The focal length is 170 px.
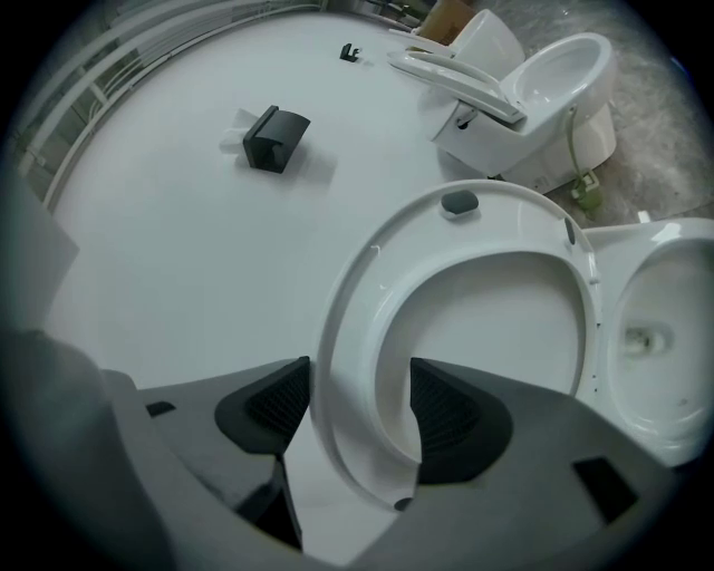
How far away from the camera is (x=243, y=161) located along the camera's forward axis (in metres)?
0.395

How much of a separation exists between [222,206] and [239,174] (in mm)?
118

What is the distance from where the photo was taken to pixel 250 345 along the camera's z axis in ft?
1.167

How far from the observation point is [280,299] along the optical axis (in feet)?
1.285

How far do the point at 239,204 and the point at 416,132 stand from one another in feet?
2.692

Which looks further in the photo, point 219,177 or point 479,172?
point 479,172

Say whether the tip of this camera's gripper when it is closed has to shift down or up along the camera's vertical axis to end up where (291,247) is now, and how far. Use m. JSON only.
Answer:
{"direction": "up", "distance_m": 0.146}

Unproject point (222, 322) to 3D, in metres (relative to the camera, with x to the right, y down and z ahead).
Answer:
(-0.342, 0.101, 0.342)

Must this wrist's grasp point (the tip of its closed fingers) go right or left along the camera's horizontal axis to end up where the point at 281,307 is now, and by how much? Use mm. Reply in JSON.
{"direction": "left", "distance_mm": 187}

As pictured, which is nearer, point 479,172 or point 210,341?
point 210,341

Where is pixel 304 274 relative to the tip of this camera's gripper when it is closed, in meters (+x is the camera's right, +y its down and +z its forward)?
(-0.136, -0.072, 0.308)

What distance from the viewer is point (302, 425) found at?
348mm

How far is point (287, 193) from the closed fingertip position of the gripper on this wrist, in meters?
0.489

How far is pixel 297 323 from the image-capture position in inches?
15.57

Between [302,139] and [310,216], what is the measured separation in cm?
31.5

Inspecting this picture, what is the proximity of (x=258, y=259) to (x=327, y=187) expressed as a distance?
0.945 feet

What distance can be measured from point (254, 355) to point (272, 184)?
1.546 ft

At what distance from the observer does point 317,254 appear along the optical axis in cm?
43.1

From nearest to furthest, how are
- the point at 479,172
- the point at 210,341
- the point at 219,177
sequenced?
the point at 210,341 → the point at 219,177 → the point at 479,172

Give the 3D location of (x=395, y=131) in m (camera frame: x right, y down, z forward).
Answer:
(0.155, -0.666, 0.579)

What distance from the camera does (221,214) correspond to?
36.8cm

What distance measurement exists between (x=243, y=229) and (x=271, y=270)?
0.465 ft

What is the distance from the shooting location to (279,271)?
1.309 ft

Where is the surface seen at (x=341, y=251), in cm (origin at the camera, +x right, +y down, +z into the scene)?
(-5.0, -8.5, 45.1)

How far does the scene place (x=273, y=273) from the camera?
0.394 meters

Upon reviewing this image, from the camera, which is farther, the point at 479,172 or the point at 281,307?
the point at 479,172

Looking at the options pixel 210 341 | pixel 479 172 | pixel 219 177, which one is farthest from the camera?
pixel 479 172
